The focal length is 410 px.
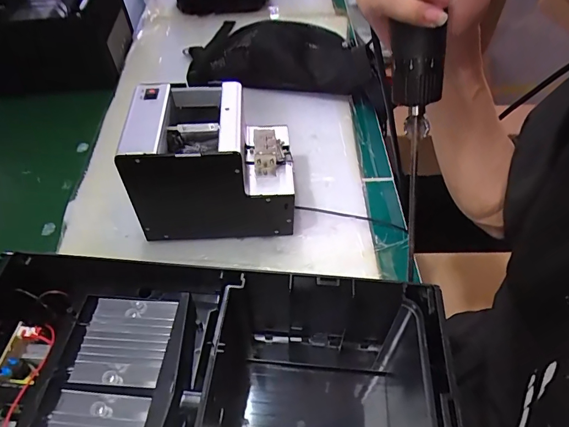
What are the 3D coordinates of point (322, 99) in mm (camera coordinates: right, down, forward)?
(64, -192, 683)

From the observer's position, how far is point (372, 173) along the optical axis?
59.7 centimetres

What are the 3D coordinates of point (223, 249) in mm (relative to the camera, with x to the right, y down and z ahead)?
(-75, 44, 499)

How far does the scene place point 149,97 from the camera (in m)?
0.459

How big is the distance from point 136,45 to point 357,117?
1.540 feet

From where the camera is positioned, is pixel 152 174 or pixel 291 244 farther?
pixel 291 244

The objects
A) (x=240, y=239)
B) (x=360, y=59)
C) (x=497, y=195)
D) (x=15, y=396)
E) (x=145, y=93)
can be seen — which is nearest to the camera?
(x=15, y=396)

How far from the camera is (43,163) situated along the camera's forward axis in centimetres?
90.7

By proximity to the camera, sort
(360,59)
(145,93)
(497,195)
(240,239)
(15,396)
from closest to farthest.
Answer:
1. (15,396)
2. (497,195)
3. (145,93)
4. (240,239)
5. (360,59)

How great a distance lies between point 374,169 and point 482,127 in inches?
9.76

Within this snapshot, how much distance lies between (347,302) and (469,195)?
0.519 ft

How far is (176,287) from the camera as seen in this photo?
356mm

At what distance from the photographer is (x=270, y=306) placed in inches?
15.73

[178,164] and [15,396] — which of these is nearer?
[15,396]

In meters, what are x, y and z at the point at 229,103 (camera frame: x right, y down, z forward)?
(-0.060, -0.121, 0.448)

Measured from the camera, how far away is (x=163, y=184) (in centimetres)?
43.3

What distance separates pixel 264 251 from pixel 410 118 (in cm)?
25.8

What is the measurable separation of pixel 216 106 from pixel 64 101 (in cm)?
45.6

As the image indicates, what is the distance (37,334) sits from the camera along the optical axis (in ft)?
1.089

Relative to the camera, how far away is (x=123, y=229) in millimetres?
515

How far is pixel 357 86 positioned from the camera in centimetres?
66.2

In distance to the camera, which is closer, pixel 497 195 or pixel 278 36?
pixel 497 195

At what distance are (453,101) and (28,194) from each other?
1020 millimetres
